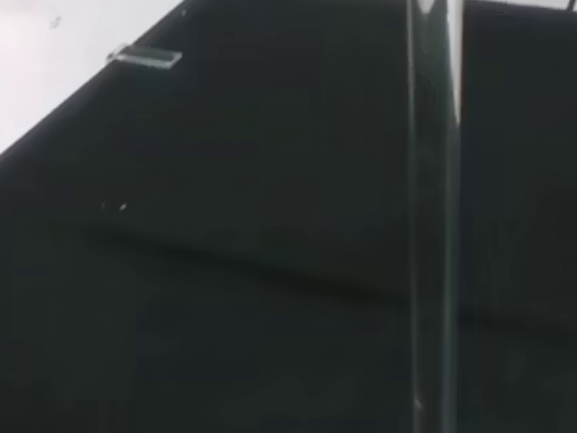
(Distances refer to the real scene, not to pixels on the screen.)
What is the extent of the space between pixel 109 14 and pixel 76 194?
1962mm

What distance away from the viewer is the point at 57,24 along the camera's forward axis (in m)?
2.501

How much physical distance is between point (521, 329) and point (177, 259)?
6.61 inches

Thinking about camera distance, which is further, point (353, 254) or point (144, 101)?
point (144, 101)

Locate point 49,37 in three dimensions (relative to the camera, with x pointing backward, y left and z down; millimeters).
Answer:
(-2449, 498, -374)

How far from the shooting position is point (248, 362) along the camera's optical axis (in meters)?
0.515

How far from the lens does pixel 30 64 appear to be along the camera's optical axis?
7.697ft

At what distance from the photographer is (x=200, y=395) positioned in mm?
499

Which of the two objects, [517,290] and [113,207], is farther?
[113,207]

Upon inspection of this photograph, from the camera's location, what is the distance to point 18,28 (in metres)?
2.490

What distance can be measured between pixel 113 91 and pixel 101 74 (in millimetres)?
27

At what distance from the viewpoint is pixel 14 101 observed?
7.312ft

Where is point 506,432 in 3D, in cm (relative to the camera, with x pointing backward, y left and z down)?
(-47.6, -8.7, 8.6)

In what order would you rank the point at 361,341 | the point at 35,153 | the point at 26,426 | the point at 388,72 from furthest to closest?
the point at 388,72 > the point at 35,153 > the point at 361,341 > the point at 26,426

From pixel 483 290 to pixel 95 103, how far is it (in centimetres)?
28.3

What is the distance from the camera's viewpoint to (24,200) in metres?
0.628

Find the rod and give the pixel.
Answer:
(432,147)

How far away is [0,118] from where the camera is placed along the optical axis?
217.5 centimetres
